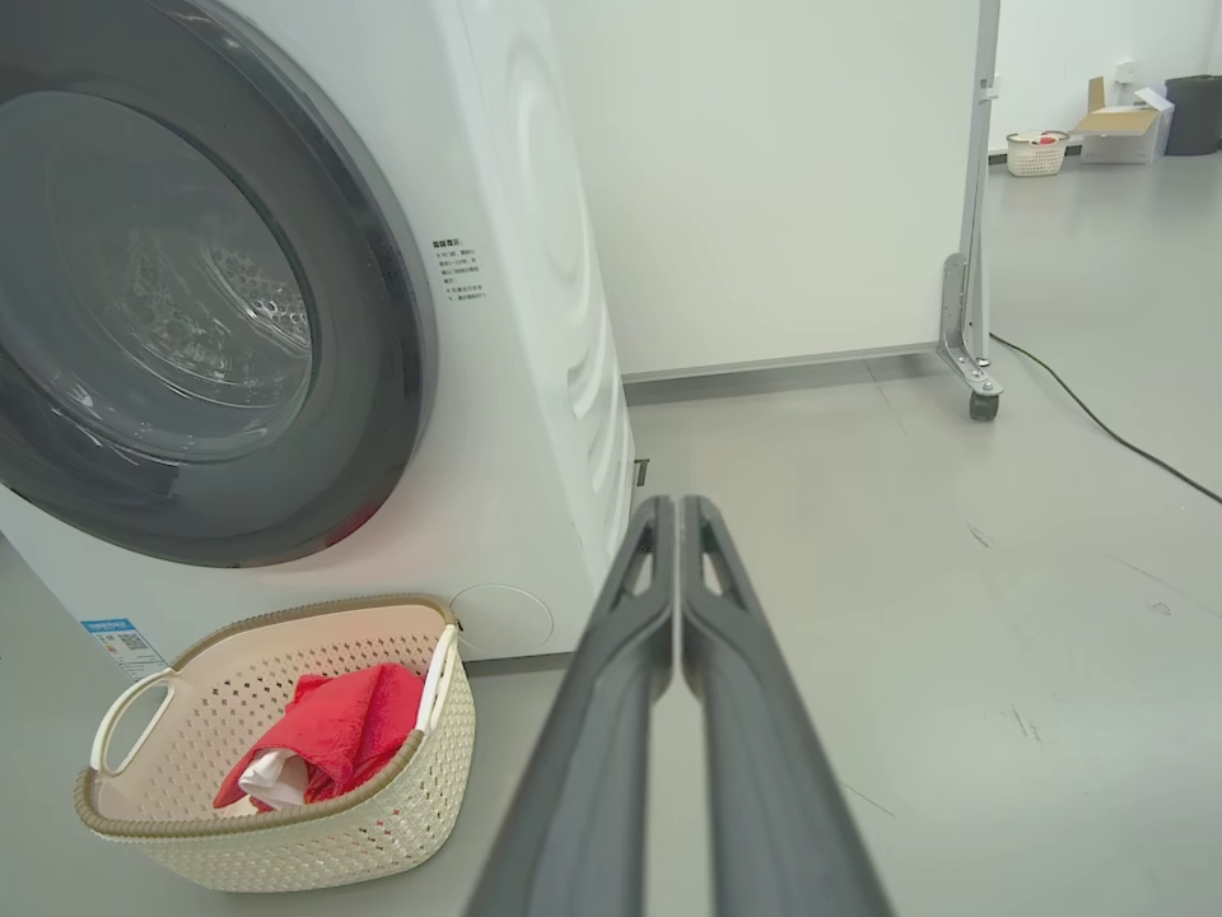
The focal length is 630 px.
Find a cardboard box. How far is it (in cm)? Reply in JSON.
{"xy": [1119, 129], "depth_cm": 264.0}
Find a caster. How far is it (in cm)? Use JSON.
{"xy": [984, 403], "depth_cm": 95.6}
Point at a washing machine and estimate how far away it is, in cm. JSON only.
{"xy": [220, 284], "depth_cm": 47.3}
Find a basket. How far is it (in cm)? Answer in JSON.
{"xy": [350, 838], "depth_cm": 47.1}
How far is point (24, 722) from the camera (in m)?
0.76
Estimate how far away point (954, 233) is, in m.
1.01
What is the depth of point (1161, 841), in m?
0.44
